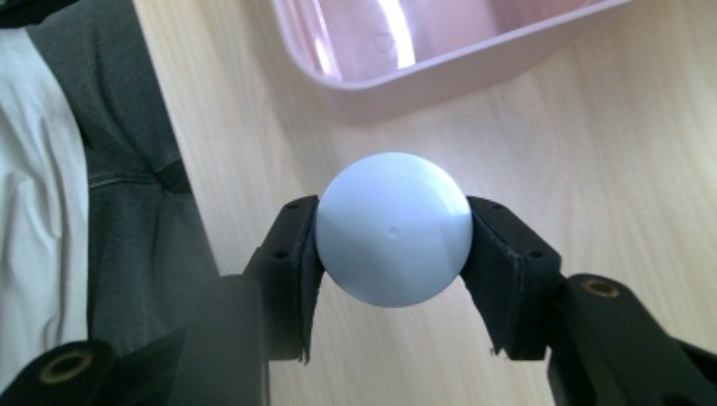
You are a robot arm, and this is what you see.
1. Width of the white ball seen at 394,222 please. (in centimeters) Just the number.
4
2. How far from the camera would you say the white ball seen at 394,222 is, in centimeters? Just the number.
9
